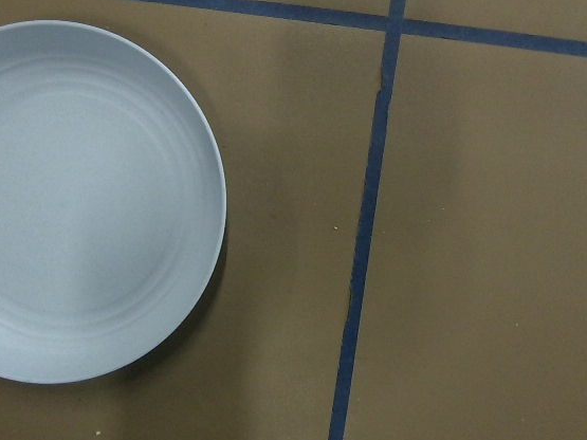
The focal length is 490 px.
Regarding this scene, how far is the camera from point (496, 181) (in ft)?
1.08

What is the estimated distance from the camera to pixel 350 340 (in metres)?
0.33

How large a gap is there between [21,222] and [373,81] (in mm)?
252

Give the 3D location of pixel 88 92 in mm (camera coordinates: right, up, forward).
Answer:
(-134, 83, 315)

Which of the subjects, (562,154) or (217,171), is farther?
(562,154)

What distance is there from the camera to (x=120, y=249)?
32.2 centimetres

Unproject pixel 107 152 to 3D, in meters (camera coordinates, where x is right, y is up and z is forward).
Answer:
(-0.123, 0.044, 0.319)

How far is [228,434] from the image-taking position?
0.34 m

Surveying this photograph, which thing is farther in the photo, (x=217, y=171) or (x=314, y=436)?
(x=314, y=436)

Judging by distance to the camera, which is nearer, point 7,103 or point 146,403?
point 7,103

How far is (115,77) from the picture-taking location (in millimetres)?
312

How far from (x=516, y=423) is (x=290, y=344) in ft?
0.54

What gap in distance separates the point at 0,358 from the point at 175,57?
228 mm

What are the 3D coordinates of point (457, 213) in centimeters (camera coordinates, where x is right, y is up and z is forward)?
(11.0, 0.5, 33.1)

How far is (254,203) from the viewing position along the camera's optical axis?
33.3 cm

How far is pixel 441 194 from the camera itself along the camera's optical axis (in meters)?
0.33

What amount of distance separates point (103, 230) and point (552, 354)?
1.031 ft

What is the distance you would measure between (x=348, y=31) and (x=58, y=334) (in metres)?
0.28

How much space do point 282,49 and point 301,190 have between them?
96mm

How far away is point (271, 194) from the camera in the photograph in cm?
33.2

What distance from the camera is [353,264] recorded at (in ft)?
1.09
